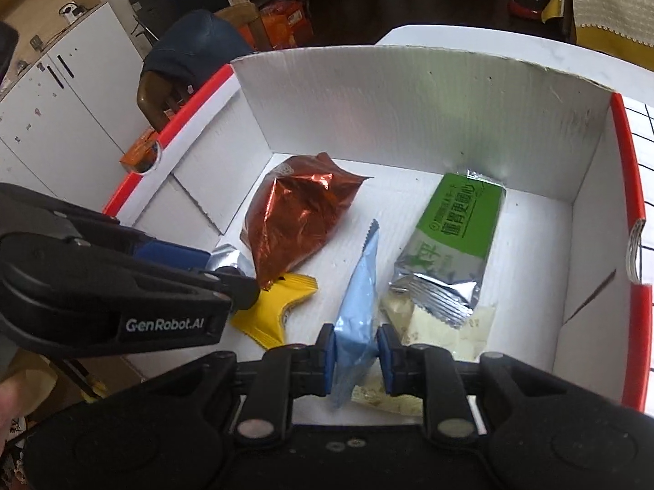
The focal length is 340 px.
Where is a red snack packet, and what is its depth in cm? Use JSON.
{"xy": [300, 202], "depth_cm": 21.1}
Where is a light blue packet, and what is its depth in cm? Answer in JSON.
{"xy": [355, 341], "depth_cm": 13.0}
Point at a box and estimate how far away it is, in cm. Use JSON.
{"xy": [404, 117], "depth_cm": 22.4}
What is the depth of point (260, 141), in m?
0.290
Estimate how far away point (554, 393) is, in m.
0.067
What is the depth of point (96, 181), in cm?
127.9
